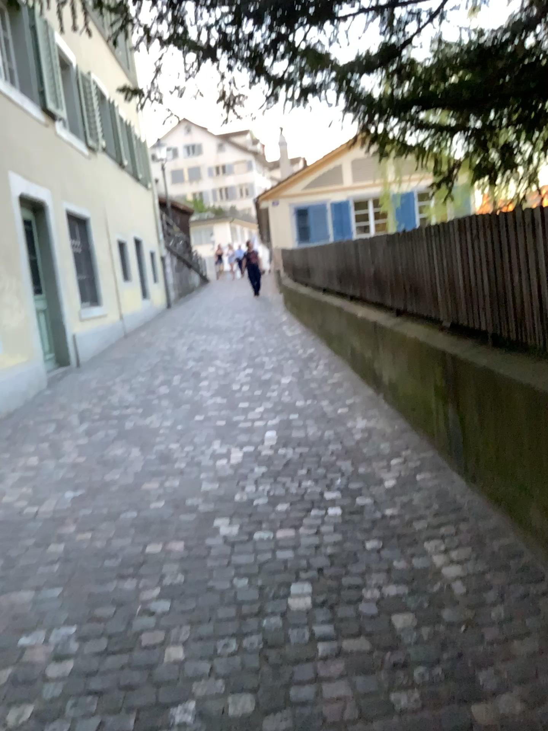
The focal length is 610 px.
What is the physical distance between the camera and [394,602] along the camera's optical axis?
243 cm

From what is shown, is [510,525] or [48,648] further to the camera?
[510,525]

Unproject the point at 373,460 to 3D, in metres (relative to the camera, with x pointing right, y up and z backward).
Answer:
(0.66, -0.67, -3.98)

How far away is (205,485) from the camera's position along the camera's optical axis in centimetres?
378

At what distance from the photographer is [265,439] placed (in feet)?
14.9

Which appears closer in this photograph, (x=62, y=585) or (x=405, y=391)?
(x=62, y=585)

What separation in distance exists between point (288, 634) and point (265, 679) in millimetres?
251

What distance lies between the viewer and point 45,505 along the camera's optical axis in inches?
144

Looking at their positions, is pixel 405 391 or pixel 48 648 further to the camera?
pixel 405 391

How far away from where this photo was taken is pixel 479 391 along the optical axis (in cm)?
295

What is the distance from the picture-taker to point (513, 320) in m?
2.76

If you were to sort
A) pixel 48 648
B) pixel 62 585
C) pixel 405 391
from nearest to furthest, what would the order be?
pixel 48 648
pixel 62 585
pixel 405 391

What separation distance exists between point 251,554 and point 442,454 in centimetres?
143

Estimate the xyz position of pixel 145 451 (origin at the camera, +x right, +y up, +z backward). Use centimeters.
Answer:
(-93, -69, -450)

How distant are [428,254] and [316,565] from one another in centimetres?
204

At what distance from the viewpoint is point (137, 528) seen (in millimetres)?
3252

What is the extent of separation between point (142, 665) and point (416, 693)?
943mm

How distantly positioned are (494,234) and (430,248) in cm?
95

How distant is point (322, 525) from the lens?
314 centimetres

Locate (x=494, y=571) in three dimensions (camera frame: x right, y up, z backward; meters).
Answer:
(0.92, -0.89, -2.56)

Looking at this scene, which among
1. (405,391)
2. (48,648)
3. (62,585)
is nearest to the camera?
(48,648)

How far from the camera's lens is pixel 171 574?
2764mm

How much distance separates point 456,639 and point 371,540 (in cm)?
81
